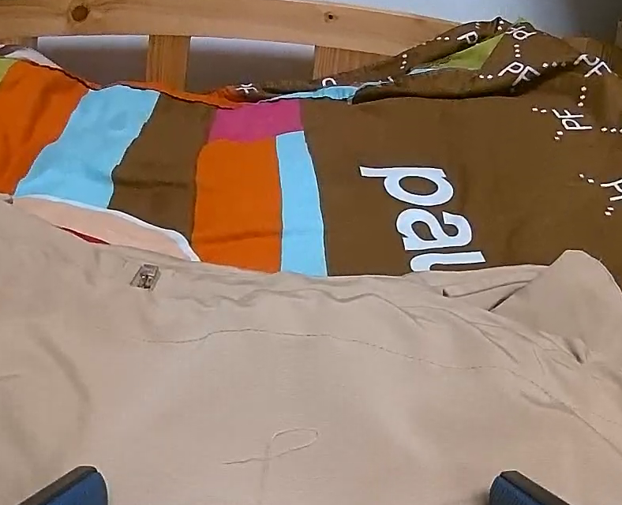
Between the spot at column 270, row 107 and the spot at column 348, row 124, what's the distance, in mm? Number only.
108
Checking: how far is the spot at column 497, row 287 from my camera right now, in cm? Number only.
26.6
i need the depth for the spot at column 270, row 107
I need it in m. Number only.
0.608
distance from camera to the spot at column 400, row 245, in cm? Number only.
40.6
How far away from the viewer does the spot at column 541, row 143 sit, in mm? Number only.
475
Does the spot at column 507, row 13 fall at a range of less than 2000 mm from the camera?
yes
